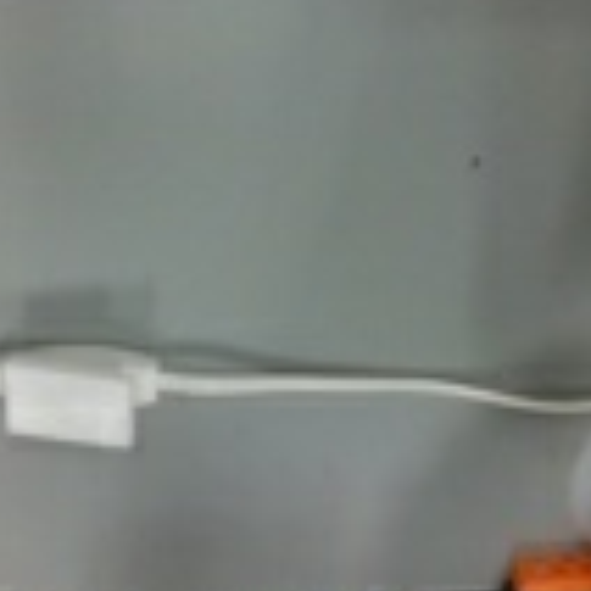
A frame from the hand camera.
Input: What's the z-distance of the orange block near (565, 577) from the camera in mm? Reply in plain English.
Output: About 416 millimeters from the camera.
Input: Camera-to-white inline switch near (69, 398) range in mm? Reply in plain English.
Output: Its depth is about 302 millimeters.
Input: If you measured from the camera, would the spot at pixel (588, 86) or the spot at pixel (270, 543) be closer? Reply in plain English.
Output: The spot at pixel (588, 86), I think.
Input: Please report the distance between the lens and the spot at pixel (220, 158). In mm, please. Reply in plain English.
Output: About 297 millimeters from the camera.
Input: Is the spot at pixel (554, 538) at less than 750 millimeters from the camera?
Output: yep
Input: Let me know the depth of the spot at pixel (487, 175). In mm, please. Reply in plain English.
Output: Roughly 313 millimeters.
